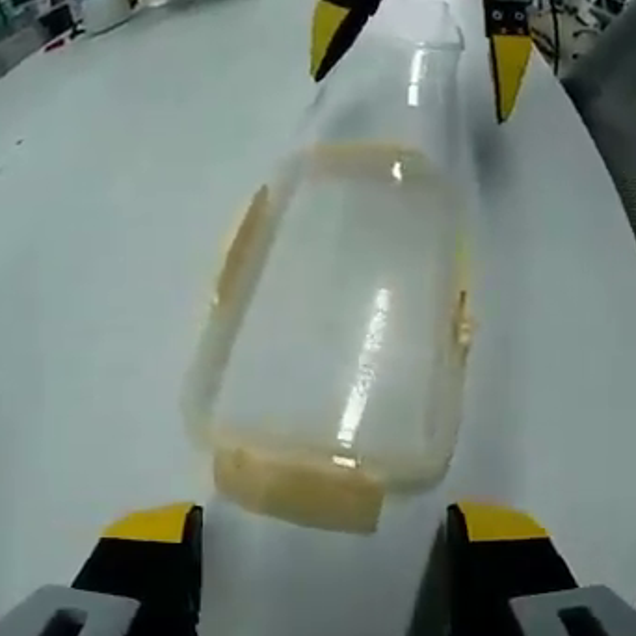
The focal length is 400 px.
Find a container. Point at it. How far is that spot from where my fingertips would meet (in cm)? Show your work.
Where the fingertips would meet: at (333, 475), depth ≈ 12.4 cm
Container: at (324, 385), depth ≈ 16.1 cm
Ahead = object depth − fingertip depth = 16.1 − 12.4 = 3.7 cm
Right of the fingertips ≈ -0.4 cm
Down from the fingertips ≈ -2.5 cm
Distance = √(ahead² + right² + down²) = √(3.7² + (-0.4)² + (-2.5)²) = 4.5 cm
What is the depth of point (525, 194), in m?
0.220
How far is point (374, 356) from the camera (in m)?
0.167
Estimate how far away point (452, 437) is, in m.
0.148
